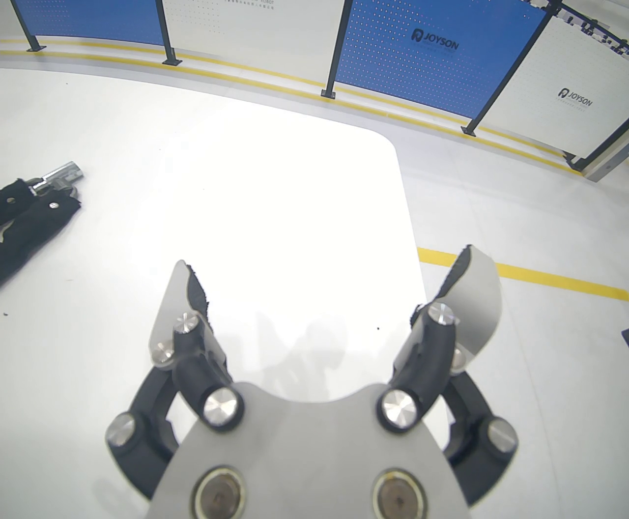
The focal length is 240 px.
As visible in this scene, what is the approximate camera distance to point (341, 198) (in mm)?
315

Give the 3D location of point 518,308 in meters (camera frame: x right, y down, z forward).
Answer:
(1.022, 0.289, 1.129)

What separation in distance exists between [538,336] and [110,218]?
5.220 ft

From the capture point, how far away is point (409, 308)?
0.804 ft

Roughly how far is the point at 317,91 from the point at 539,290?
218.8cm

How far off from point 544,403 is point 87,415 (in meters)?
1.434

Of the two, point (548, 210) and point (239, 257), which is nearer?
point (239, 257)

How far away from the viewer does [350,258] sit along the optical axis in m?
0.266

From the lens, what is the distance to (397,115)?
81.82 inches

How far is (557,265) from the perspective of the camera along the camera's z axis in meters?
1.360

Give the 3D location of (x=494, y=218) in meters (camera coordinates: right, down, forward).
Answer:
(1.178, -0.208, 1.498)

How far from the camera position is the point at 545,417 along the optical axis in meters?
0.861

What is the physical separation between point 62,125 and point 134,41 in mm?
2663

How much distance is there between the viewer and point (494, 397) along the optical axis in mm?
879

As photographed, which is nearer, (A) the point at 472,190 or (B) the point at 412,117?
(A) the point at 472,190

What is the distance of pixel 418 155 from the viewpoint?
1.782 metres

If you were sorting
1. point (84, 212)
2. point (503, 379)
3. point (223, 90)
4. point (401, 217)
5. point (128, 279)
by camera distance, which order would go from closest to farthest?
point (128, 279)
point (84, 212)
point (401, 217)
point (503, 379)
point (223, 90)

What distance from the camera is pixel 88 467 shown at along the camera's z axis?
0.135 metres

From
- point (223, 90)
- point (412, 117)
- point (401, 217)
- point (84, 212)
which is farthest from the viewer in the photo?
point (412, 117)

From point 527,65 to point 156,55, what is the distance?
3.192m

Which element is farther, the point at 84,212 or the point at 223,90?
the point at 223,90

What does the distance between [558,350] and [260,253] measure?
1530mm

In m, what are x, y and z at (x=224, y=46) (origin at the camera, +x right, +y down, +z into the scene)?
(-0.760, -1.744, 1.909)
